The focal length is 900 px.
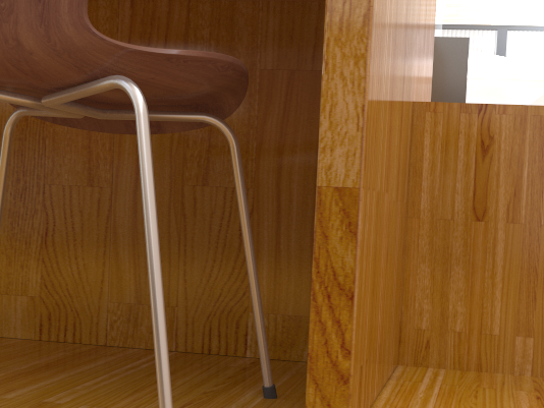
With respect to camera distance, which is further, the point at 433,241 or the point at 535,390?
the point at 433,241

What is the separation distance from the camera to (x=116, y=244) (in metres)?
1.48

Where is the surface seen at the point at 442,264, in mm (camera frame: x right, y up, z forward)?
(266, -93, 1391)

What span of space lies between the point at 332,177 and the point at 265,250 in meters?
0.50

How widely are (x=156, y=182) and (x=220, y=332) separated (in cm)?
26

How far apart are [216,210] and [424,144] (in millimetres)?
342

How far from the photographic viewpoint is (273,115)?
1.42m

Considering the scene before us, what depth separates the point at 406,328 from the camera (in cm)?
140

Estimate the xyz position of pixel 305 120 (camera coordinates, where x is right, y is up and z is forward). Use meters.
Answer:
(0.05, 0.13, 1.41)

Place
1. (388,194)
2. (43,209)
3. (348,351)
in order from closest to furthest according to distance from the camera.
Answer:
(348,351), (388,194), (43,209)

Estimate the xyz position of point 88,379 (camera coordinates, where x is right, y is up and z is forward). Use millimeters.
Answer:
(-245, -234, 1215)

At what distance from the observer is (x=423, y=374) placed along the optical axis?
133 centimetres

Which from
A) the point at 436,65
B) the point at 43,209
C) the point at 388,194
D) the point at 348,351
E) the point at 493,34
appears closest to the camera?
the point at 348,351

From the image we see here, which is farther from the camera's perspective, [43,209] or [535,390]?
[43,209]

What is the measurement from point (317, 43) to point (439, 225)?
338mm

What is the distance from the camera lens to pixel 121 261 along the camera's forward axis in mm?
1476

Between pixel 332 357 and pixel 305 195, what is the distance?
19.7 inches

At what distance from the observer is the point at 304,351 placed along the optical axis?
1403 millimetres

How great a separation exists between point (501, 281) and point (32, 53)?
0.80 metres

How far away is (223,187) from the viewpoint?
1436 mm

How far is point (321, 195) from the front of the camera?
94 centimetres

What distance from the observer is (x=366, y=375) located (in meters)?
1.04

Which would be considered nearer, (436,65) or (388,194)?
(388,194)
